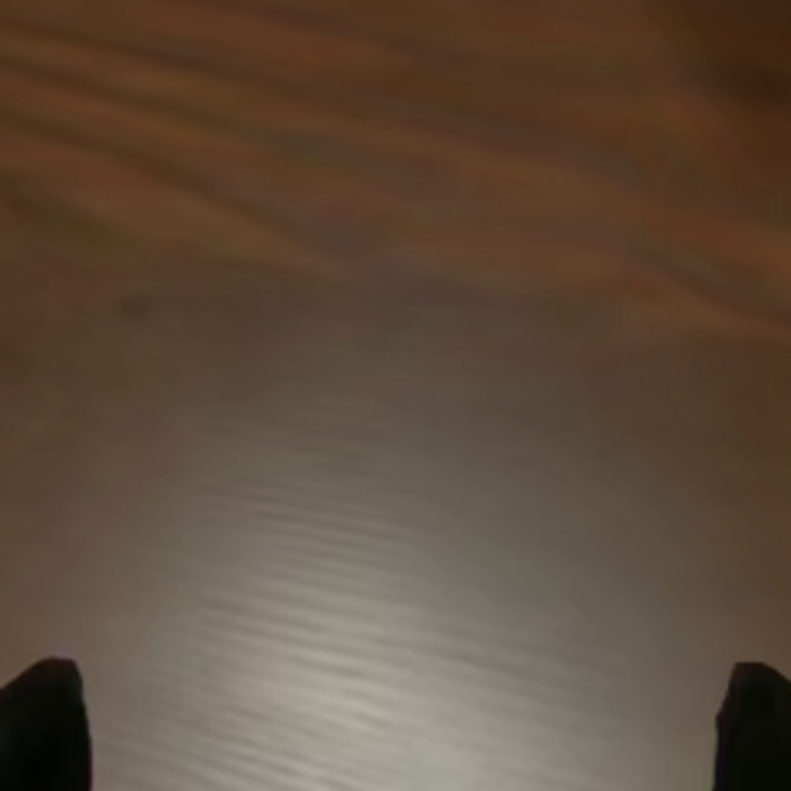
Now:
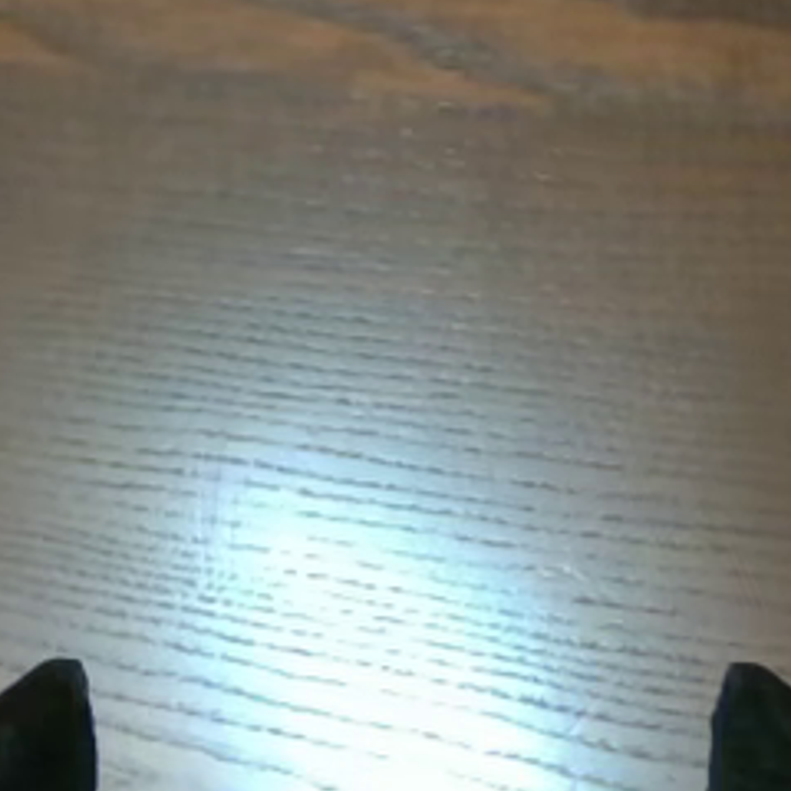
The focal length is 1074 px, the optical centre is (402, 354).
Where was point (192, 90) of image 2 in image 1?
[456, 302]
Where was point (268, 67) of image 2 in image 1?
[532, 287]
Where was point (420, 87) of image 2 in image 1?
[679, 316]
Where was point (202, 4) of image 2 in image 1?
[474, 225]
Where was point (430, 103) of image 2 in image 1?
[688, 332]
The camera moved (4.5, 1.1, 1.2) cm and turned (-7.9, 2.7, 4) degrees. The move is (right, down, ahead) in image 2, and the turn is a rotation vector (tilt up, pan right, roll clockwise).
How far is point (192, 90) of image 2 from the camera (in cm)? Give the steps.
Match in image 1: (456, 302)
Lens distortion: small
Corrected for the turn = (456, 302) rotated by (7.9, -2.7, -4) degrees = (397, 150)
Shift in x = 397 - 192 = 205 px
Pixels from centre = 397 - 402 = -5 px
Depth = (focal length * move right - pixels from centre * move ahead) / shift = (1074 * 4.5 - (-5) * 1.2) / 205 = (4833 - (-6)) / 205 = 4839 / 205 = 23.6 cm
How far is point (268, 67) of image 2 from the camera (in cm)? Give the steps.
Match in image 1: (532, 287)
Lens distortion: small
Corrected for the turn = (532, 287) rotated by (7.9, -2.7, -4) degrees = (473, 129)
Shift in x = 473 - 268 = 205 px
Pixels from centre = 473 - 402 = 71 px
Depth = (focal length * move right - pixels from centre * move ahead) / shift = (1074 * 4.5 - 71 * 1.2) / 205 = (4833 - 85.2) / 205 = 4747.8 / 205 = 23.2 cm
